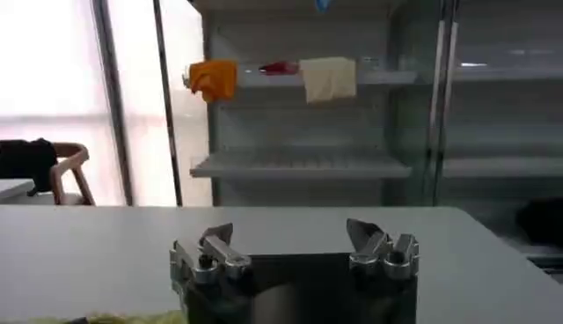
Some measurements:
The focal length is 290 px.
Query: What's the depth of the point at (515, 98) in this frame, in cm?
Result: 139.7
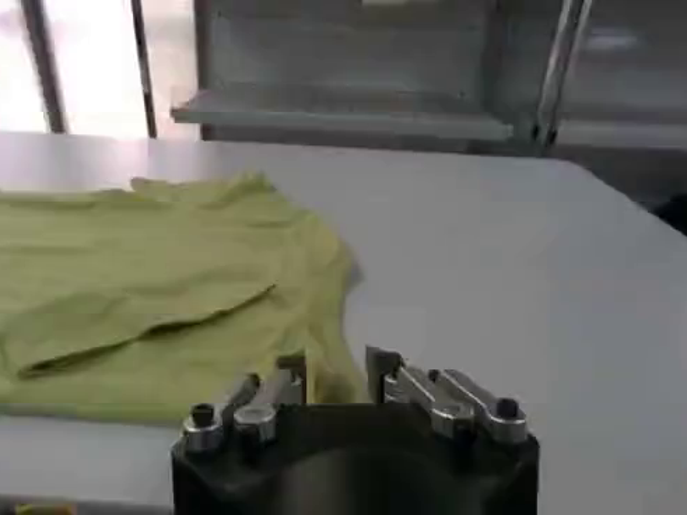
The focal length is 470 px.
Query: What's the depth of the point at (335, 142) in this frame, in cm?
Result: 157.4
